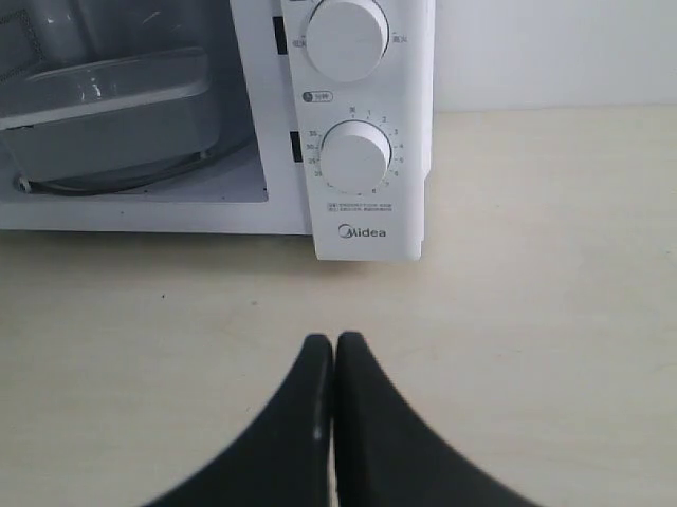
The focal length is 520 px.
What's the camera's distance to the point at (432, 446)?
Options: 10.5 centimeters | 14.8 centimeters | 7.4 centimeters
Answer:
7.4 centimeters
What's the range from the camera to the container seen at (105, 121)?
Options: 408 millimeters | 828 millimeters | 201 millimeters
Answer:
408 millimeters
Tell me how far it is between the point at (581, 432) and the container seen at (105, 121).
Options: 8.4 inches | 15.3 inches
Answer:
15.3 inches
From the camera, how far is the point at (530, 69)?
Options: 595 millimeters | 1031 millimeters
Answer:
595 millimeters
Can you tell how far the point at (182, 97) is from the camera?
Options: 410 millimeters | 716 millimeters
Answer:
410 millimeters
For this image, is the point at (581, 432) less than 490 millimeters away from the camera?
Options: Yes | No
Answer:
Yes
